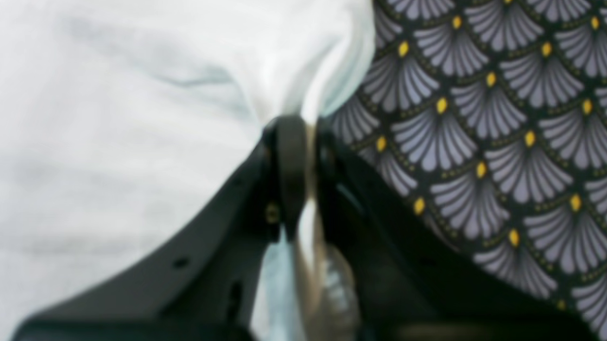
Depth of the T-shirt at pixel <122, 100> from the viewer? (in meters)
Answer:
Approximately 0.118 meters.
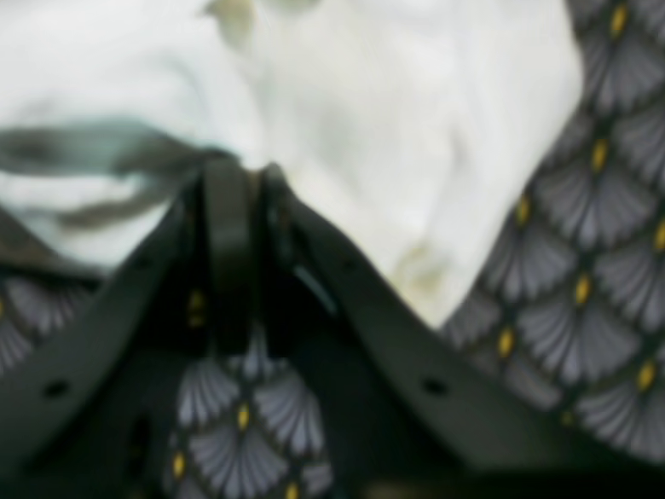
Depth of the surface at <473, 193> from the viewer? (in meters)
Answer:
Approximately 0.150 meters.
